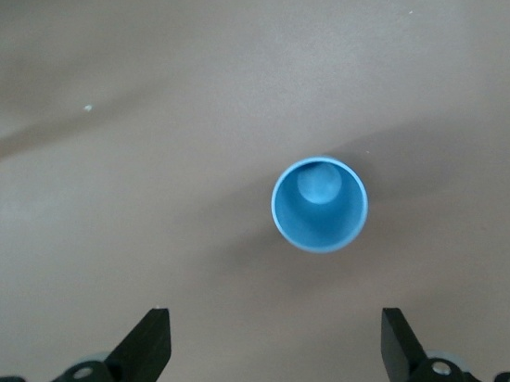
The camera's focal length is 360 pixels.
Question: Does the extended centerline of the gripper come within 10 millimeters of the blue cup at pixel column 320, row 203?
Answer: nope

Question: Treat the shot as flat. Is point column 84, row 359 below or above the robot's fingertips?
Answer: below

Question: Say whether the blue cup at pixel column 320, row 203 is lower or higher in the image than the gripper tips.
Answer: higher

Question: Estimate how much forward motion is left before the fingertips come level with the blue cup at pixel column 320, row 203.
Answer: 9.4 inches

